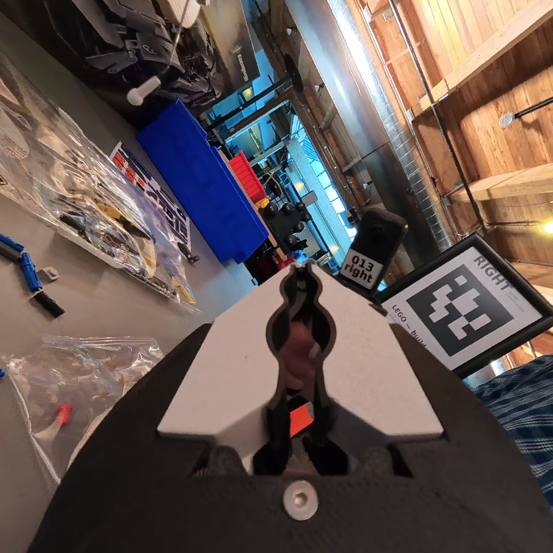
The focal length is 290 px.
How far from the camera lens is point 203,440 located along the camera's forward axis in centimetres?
6.1

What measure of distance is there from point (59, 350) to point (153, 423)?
13.5 centimetres

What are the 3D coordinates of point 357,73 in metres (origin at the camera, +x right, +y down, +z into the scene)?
(1.116, -2.684, 4.042)

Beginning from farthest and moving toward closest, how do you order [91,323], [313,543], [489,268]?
[489,268] → [91,323] → [313,543]

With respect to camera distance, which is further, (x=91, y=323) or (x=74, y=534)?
(x=91, y=323)

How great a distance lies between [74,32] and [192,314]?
384 mm

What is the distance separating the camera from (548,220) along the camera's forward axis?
304.5cm

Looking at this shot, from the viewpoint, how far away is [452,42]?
10.593 ft

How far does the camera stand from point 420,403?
0.212ft

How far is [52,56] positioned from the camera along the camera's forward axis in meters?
0.425

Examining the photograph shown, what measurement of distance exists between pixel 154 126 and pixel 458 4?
3.963m

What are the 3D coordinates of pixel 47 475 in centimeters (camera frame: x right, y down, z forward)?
(-9.6, 8.5, 12.6)

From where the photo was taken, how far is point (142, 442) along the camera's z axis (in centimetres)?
6.2

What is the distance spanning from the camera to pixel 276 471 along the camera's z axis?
0.167 metres

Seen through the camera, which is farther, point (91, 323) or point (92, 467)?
point (91, 323)

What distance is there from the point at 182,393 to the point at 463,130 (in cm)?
468.7

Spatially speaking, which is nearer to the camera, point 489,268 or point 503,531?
point 503,531

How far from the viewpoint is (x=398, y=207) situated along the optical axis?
170.14 inches

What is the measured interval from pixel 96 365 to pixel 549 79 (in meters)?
3.753

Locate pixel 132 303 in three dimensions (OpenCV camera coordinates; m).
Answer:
(-0.118, 0.025, 0.254)

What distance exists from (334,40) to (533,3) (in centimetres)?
257.8

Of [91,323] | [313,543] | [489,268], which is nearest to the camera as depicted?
[313,543]

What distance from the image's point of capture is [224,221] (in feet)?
1.882
